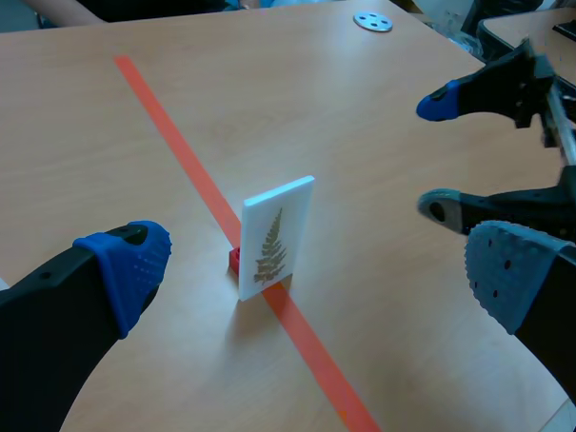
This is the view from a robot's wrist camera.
Q: What's the distance from my viewpoint to the spot at pixel 380,114? Answer in a sentence.
A: The spot at pixel 380,114 sits about 485 mm away.
Q: Which one is more distant from the lens: the spot at pixel 51,379 or the spot at pixel 385,390? Answer in a sentence.
A: I'd go with the spot at pixel 385,390.
Q: Ranking the spot at pixel 542,166 and the spot at pixel 181,324 by distance from the camera, which comes out farther? Answer in a sentence.
A: The spot at pixel 542,166 sits farther back.
Q: Which is more close to camera, the spot at pixel 212,303 or the spot at pixel 101,423? Tell me briefly.
A: the spot at pixel 101,423
Q: What distance separates the spot at pixel 385,390 from the spot at pixel 542,166? Tell me briefly.
A: ~376 mm
Q: Find the distance between the spot at pixel 181,324 and the spot at pixel 380,114. Tell me briefly.
A: Straight line: 355 mm.
